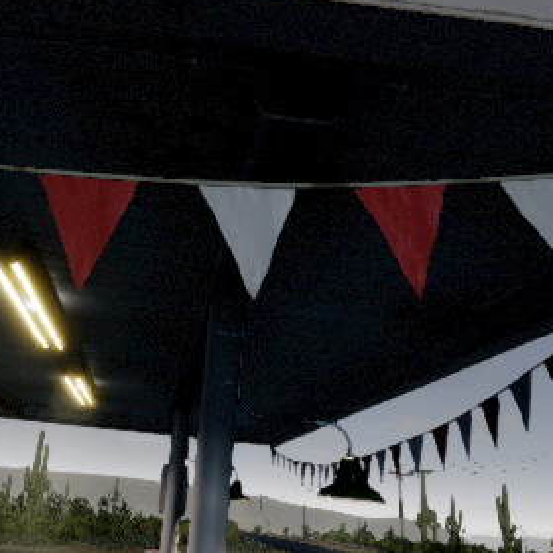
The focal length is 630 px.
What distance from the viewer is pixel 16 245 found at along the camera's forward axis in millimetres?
4430

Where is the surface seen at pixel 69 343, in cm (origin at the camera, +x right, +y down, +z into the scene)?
(-264, 85, 766)

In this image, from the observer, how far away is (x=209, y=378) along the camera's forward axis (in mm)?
4812

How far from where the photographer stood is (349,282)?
16.9 ft

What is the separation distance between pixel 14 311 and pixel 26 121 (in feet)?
12.7

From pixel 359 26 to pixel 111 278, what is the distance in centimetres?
374

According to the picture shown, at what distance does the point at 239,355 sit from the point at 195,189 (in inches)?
66.1

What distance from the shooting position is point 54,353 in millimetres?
8247

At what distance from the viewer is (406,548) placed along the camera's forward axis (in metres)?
57.3

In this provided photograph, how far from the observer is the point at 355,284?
518 cm

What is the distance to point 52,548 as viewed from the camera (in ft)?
114

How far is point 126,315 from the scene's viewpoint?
636 centimetres

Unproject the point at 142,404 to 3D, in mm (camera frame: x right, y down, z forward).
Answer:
(-2690, 2528, 12122)

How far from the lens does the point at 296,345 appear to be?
7100 millimetres

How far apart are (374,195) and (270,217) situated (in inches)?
13.8

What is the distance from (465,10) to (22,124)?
7.17 feet

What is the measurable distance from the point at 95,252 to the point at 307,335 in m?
4.98

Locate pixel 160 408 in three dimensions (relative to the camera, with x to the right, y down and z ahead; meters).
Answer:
(-2.40, 2.67, 12.45)
